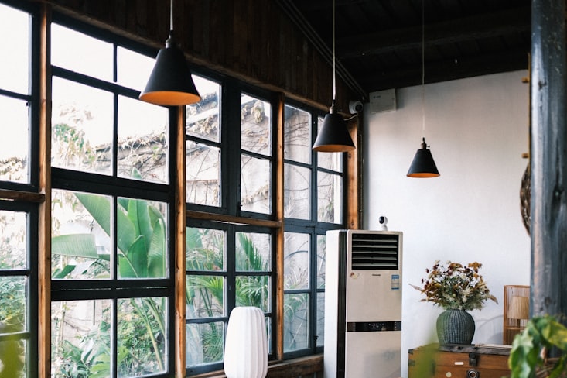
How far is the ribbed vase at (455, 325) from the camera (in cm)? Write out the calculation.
Endpoints: (436, 327), (475, 327)
Real size: about 32.2 cm
Apparent size = 475 - 436 = 39 px
Focal length: about 690 px
Distance = focal length * real size / apparent size = 690 * 32.2 / 39 = 569.7 cm
